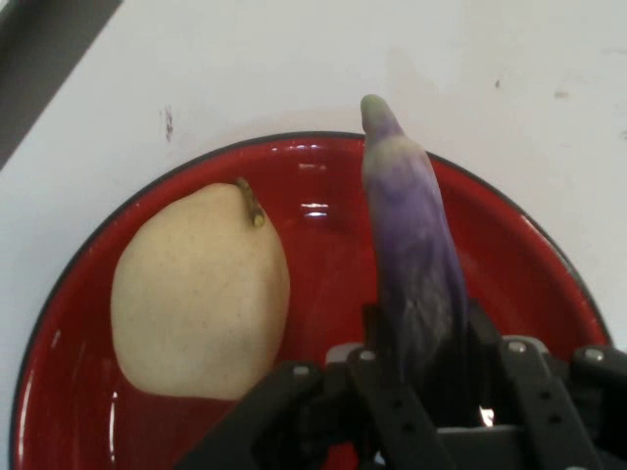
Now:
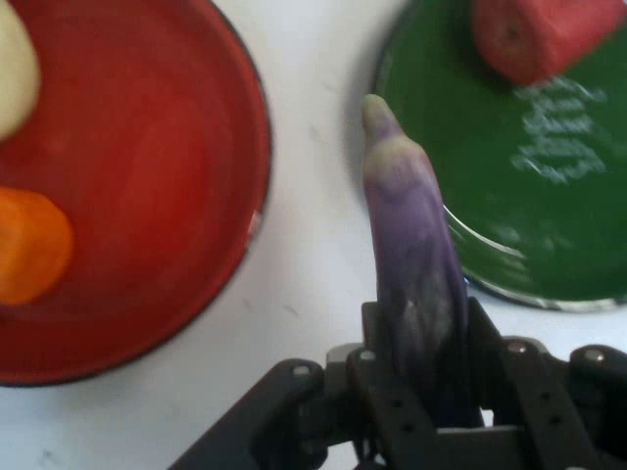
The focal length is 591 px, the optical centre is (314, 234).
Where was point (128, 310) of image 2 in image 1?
out of view
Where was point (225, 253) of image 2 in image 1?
out of view
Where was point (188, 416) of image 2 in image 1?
out of view
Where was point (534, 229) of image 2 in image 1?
out of view
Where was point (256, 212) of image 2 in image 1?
out of view
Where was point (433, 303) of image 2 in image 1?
moved
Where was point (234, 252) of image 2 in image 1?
out of view
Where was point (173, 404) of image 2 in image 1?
out of view
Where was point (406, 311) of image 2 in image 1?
moved
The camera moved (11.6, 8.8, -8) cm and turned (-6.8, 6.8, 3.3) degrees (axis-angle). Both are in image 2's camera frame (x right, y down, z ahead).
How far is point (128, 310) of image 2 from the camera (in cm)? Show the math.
Match in image 1: out of view, so can't triangulate
Estimated depth ≈ 33.3 cm
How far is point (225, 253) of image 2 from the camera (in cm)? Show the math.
Match in image 1: out of view, so can't triangulate
Estimated depth ≈ 32.5 cm
